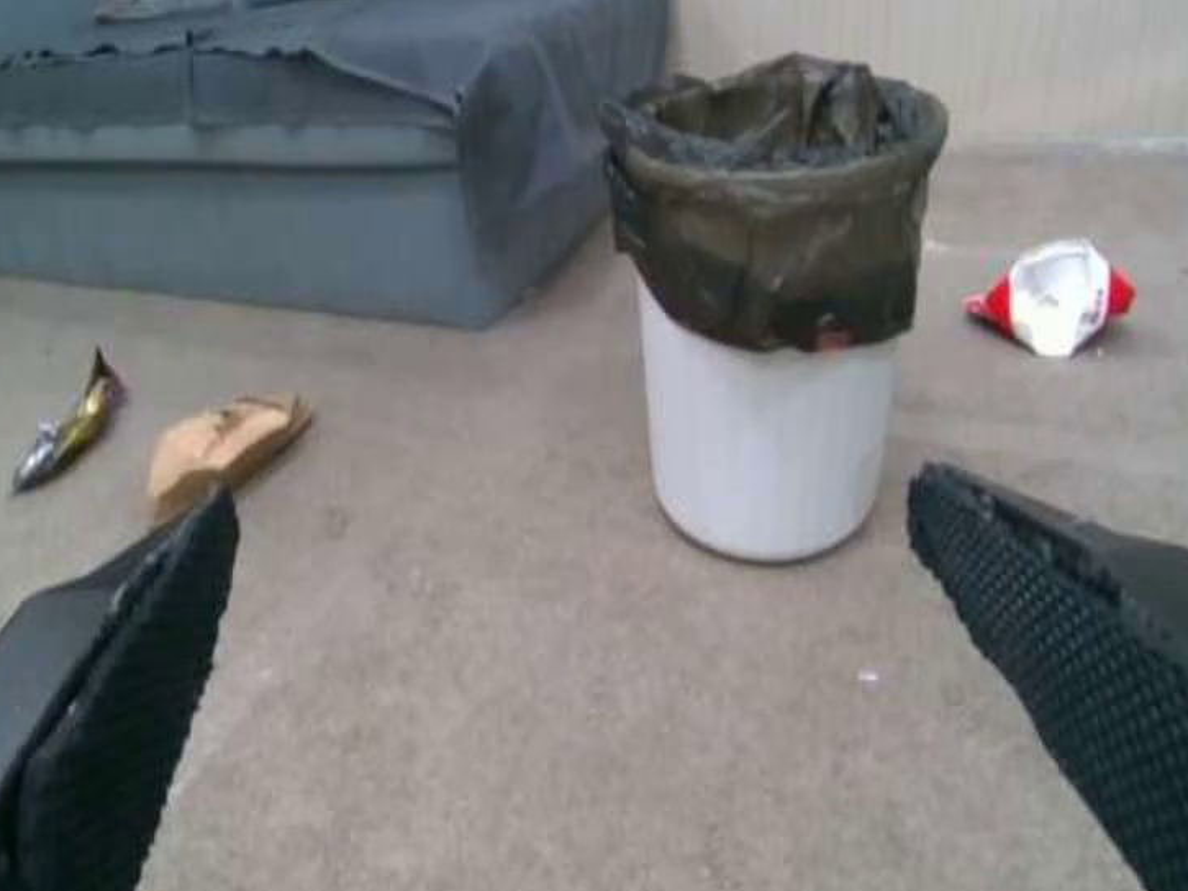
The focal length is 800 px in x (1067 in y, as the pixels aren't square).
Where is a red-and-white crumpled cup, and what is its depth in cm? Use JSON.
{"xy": [1054, 295], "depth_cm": 83.3}
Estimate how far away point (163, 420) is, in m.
0.980
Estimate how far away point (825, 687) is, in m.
0.540
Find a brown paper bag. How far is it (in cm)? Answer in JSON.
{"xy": [222, 447], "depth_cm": 81.4}
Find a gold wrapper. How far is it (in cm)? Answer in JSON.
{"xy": [69, 426], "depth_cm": 90.4}
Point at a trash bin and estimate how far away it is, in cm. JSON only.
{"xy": [770, 308], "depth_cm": 52.6}
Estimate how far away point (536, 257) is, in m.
1.126
